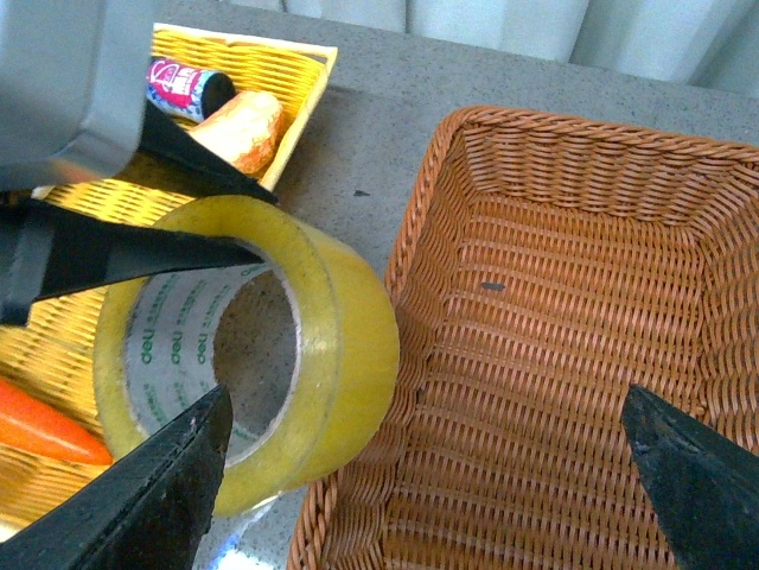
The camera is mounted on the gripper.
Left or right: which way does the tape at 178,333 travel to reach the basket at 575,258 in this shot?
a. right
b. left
a
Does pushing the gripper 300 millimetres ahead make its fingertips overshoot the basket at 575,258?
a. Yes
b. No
a
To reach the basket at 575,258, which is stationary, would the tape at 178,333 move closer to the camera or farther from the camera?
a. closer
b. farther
b
